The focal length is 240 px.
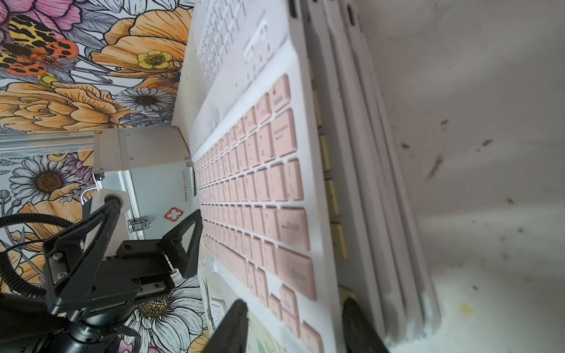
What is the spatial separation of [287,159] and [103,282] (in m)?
0.258

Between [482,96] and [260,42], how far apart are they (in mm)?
82

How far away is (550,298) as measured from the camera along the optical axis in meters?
0.067

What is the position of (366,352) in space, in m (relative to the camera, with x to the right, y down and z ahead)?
(0.024, 0.046, 0.066)

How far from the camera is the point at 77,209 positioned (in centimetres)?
65.4

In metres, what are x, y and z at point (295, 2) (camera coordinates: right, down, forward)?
(0.005, -0.057, 0.082)

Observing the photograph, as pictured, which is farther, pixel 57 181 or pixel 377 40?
pixel 57 181

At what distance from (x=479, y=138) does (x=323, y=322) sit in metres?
0.076

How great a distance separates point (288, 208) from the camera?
0.090 m

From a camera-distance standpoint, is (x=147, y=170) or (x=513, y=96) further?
(x=147, y=170)

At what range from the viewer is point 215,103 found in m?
0.176

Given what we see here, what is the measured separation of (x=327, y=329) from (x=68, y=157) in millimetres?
833

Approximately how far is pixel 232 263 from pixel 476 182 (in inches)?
6.15

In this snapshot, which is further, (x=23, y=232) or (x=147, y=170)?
(x=23, y=232)

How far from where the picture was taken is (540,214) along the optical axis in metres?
0.065

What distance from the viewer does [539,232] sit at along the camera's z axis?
0.217 ft

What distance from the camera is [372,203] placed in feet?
0.270

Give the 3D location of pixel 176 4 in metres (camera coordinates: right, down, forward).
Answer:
(-0.149, -0.227, 0.340)

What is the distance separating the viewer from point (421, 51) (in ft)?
0.281

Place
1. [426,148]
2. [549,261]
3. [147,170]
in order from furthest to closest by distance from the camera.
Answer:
[147,170]
[426,148]
[549,261]

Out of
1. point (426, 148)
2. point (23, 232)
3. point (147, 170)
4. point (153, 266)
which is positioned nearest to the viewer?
point (426, 148)

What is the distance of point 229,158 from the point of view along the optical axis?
15.8cm

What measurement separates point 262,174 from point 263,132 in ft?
0.059
